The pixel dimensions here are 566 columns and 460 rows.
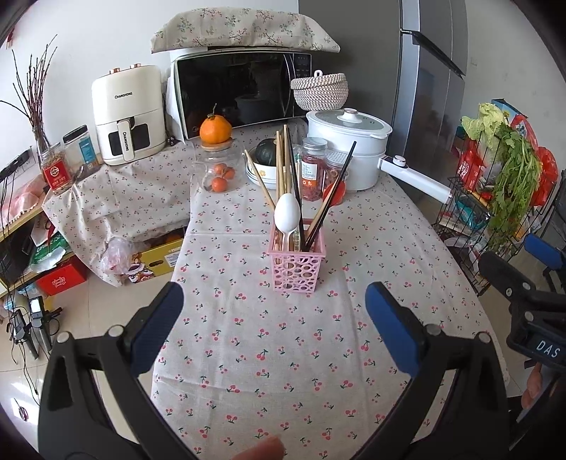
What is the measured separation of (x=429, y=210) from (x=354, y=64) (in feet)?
2.727

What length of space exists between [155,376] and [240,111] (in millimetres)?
682

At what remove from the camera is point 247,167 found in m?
0.573

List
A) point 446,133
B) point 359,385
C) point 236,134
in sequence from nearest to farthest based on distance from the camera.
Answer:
1. point 359,385
2. point 236,134
3. point 446,133

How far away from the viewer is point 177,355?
0.828 ft

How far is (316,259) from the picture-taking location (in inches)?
11.24

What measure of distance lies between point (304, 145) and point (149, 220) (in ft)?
1.731

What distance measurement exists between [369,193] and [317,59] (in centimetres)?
67.8

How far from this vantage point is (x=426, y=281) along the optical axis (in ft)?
1.098

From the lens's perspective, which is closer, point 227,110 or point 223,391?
point 223,391

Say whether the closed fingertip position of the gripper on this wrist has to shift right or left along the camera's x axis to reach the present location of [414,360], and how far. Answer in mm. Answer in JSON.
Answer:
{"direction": "right", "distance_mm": 53}

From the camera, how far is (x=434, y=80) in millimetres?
512

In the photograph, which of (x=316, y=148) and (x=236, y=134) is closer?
(x=316, y=148)

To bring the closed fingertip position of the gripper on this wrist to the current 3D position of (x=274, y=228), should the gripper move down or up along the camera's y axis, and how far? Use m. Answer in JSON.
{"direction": "up", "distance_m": 0.027}

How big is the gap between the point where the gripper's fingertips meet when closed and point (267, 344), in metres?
0.201

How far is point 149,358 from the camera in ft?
0.215

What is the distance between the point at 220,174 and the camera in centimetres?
57.2

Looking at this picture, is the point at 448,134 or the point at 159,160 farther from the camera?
the point at 448,134

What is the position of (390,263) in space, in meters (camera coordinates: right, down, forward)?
(0.230, 0.080, 0.379)

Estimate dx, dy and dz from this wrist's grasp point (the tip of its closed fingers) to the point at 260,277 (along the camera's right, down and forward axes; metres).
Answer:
(-0.022, 0.061, 0.239)

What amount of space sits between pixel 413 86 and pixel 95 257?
1.232 meters

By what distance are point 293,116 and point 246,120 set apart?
18.0cm

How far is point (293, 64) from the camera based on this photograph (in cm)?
56.7

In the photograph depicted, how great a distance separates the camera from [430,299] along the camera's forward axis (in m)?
0.304

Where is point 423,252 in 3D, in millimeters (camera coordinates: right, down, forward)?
(331, 65, 392)

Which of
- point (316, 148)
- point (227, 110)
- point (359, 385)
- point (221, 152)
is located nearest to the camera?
point (359, 385)

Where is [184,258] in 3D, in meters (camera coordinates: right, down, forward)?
(-0.174, 0.069, 0.397)
